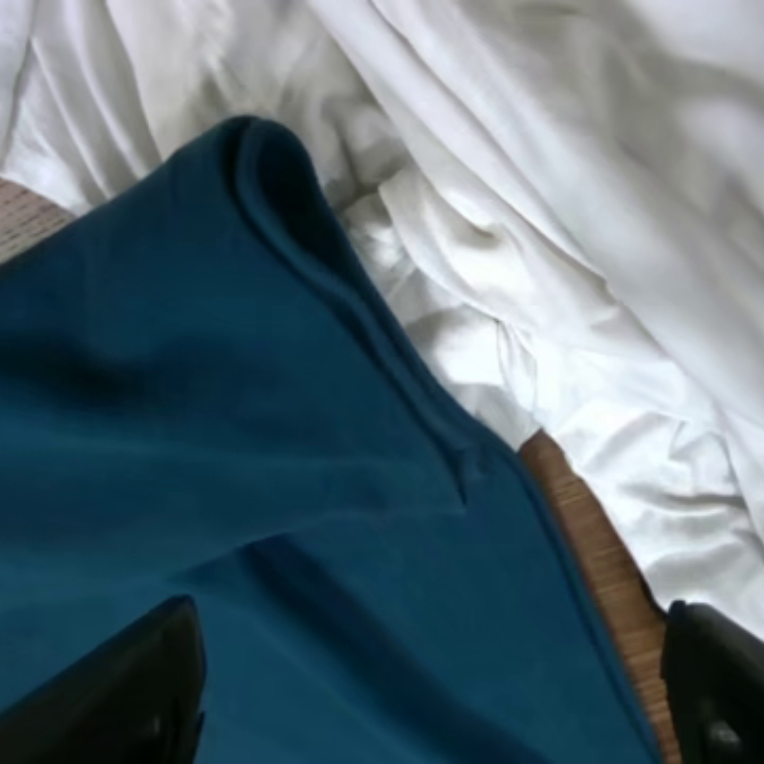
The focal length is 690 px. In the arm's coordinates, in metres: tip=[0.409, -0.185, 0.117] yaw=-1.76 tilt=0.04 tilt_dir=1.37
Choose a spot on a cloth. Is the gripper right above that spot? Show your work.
Cloth: pixel (739, 236)
Going straight down, the gripper lands at: (465, 344)
Error right in the image ~ 0.063 m
Error up in the image ~ 0.036 m
Image right, in the arm's axes = (cos(yaw), sin(yaw)) = (cos(-1.76), sin(-1.76)) = (-0.188, -0.982)
Image up, in the arm's axes = (-sin(yaw), cos(yaw)) = (0.982, -0.188)
Move = error right * image right + error up * image up = 0.063 * (-0.188, -0.982) + 0.036 * (0.982, -0.188) = (0.024, -0.069) m
New position = tip + move = (0.409, -0.185) + (0.024, -0.069) = (0.433, -0.254) m
Length of the move = sqrt(0.024**2 + (-0.069)**2) = 0.073 m
Lined up (within 0.02 m)? 0.073 >= 0.02, so no
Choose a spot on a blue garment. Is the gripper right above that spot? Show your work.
Blue garment: pixel (145, 425)
Going straight down, the gripper lands at: (465, 344)
Error right in the image ~ -0.101 m
Error up in the image ~ -0.032 m
Image right, in the arm's axes = (cos(yaw), sin(yaw)) = (cos(-1.76), sin(-1.76)) = (-0.188, -0.982)
Image up, in the arm's axes = (-sin(yaw), cos(yaw)) = (0.982, -0.188)
Move = error right * image right + error up * image up = -0.101 * (-0.188, -0.982) + (-0.032) * (0.982, -0.188) = (-0.012, 0.105) m
New position = tip + move = (0.409, -0.185) + (-0.012, 0.105) = (0.397, -0.080) m
Length of the move = sqrt((-0.012)**2 + 0.105**2) = 0.106 m
Lined up (within 0.02 m)? 0.106 >= 0.02, so no
